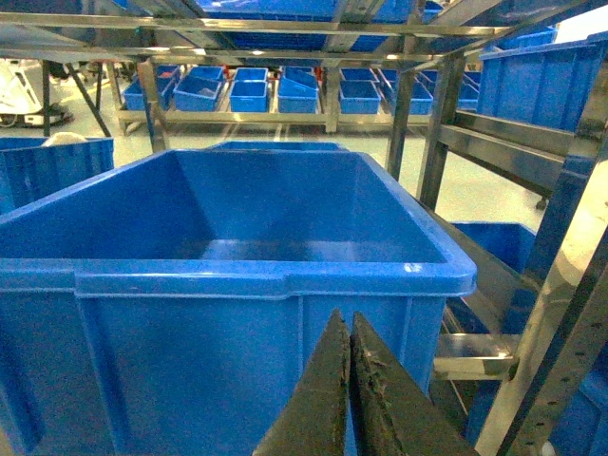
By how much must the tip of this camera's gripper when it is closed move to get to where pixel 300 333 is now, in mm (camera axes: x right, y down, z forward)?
(-17, 38, 136)

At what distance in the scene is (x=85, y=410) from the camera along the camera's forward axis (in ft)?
0.879

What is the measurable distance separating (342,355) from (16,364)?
27.4cm

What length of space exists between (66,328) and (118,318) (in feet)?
0.121

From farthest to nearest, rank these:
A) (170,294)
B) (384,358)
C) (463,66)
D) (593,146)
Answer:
(463,66) > (593,146) > (170,294) > (384,358)

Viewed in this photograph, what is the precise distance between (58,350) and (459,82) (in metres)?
0.957

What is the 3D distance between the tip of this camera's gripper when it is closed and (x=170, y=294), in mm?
145

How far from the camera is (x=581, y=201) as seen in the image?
357 mm

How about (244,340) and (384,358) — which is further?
(244,340)

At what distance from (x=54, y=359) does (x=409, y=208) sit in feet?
0.973

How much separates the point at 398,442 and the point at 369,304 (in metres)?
0.173

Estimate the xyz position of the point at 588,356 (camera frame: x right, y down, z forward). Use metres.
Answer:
(0.349, 0.153, 0.480)

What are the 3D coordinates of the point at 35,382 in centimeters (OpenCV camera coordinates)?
(-19.0, 10.0, 25.8)

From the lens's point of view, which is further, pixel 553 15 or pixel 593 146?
pixel 553 15

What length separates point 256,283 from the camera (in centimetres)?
21.1

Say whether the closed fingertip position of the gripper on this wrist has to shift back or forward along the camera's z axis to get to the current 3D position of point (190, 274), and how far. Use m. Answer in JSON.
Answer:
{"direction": "forward", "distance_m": 0.112}

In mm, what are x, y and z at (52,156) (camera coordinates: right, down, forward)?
(-557, -171, 806)

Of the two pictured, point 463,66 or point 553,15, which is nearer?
point 553,15

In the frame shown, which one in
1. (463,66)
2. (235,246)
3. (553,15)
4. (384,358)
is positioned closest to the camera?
(384,358)

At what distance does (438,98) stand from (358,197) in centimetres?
46.9

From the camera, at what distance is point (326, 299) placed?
228 millimetres

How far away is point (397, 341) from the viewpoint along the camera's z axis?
24.7cm

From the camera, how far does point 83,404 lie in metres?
0.265

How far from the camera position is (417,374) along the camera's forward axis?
26.2 centimetres

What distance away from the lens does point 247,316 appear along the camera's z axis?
0.762ft

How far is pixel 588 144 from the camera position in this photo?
0.348m

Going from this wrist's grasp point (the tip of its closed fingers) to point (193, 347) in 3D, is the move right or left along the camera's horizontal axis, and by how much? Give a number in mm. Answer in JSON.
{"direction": "left", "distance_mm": 86}
